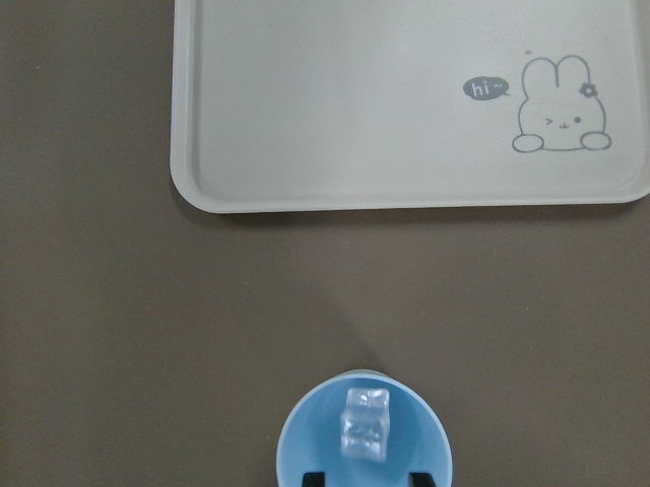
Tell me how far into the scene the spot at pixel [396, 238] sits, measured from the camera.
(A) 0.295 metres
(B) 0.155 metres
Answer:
(A) 0.295 metres
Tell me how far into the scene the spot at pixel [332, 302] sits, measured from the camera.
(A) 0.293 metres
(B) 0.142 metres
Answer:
(A) 0.293 metres
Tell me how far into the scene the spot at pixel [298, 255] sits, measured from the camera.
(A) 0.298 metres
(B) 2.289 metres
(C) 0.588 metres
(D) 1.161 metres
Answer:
(A) 0.298 metres
